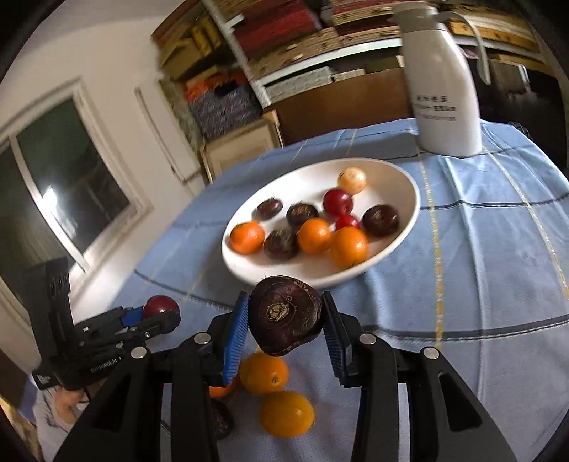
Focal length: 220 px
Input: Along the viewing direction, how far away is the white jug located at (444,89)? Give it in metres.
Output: 0.215 m.
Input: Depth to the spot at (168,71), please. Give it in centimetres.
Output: 110.2 cm.
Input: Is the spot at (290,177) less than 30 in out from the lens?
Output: Yes.
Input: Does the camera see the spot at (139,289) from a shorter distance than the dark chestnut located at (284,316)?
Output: No.
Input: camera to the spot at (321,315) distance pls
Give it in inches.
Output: 4.2 in.
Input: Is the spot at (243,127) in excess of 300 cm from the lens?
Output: No.
